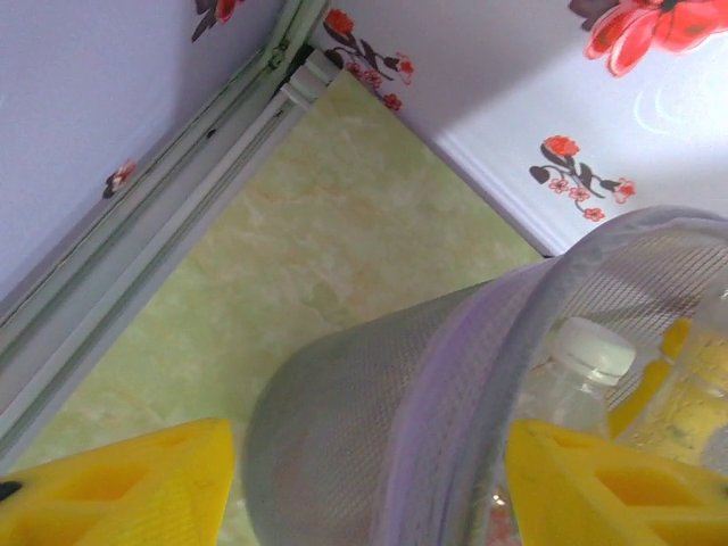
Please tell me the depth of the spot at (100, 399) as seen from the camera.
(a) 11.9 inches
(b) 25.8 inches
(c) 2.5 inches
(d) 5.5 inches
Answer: a
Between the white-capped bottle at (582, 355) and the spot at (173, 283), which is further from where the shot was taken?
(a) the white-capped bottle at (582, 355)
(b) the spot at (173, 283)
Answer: b
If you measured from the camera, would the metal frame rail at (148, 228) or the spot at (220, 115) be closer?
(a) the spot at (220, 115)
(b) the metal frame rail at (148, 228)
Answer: b
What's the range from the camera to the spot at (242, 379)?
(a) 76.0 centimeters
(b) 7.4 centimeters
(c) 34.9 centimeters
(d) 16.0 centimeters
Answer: c
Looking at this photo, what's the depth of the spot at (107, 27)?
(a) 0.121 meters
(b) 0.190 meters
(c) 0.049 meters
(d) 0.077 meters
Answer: b
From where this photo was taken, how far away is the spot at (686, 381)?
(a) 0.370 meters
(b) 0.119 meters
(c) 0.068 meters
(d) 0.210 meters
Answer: d
